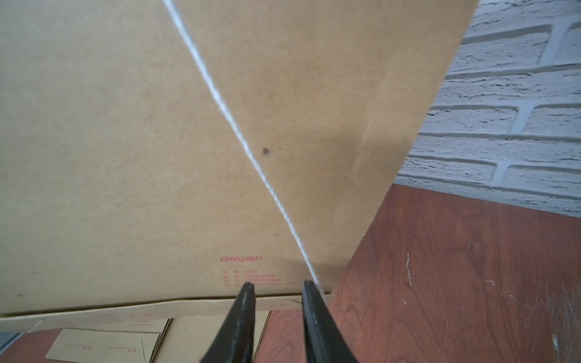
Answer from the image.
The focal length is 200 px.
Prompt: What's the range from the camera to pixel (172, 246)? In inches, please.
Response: 4.3

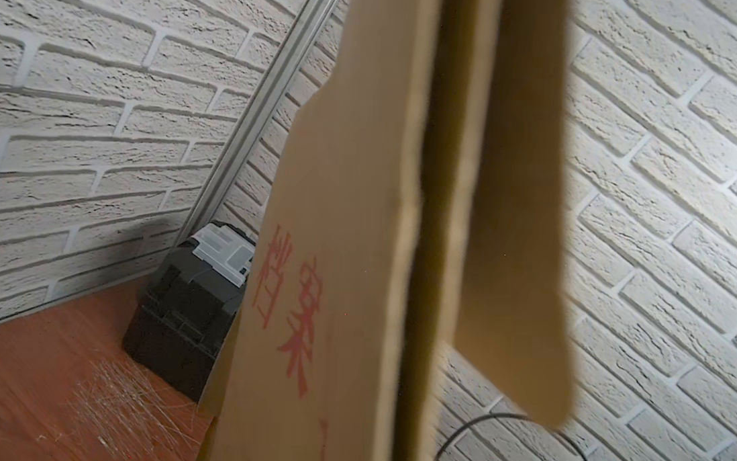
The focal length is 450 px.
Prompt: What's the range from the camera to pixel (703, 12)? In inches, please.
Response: 25.3

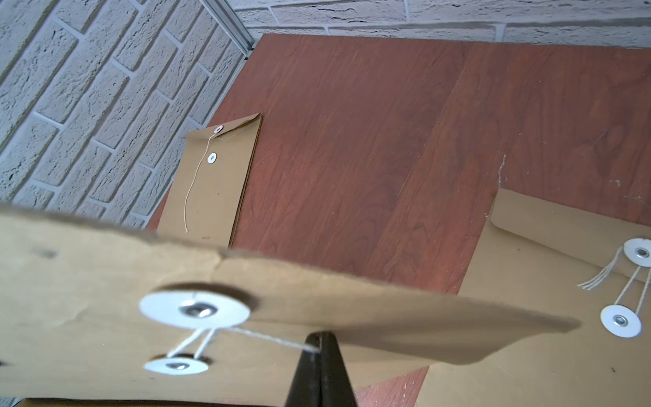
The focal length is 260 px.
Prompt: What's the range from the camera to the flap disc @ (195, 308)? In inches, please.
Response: 2.8

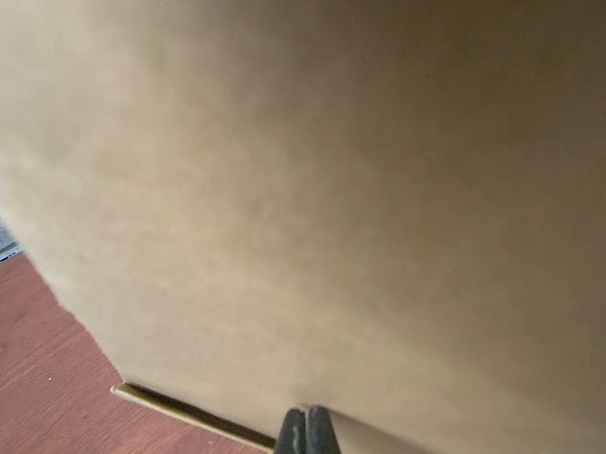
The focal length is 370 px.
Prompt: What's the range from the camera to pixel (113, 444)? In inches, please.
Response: 12.8

